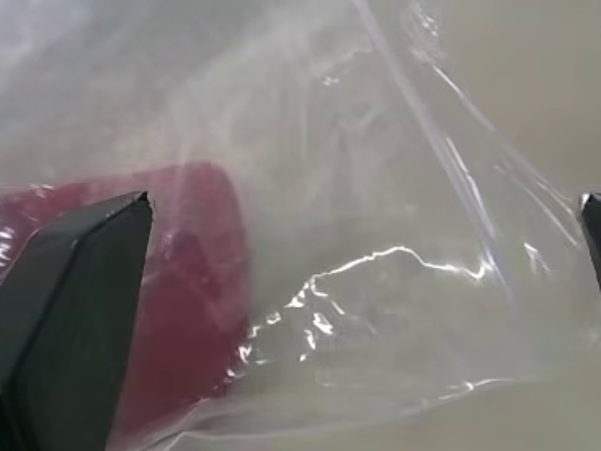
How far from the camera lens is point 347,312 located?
186 millimetres

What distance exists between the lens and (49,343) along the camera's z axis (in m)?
0.066

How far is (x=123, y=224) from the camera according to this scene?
8.7cm

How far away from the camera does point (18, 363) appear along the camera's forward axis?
0.203 feet

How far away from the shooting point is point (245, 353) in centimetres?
18.2

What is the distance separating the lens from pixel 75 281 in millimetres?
72

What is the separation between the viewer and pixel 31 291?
0.069 m

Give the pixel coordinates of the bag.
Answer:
(332, 116)

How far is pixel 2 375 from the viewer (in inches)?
2.39
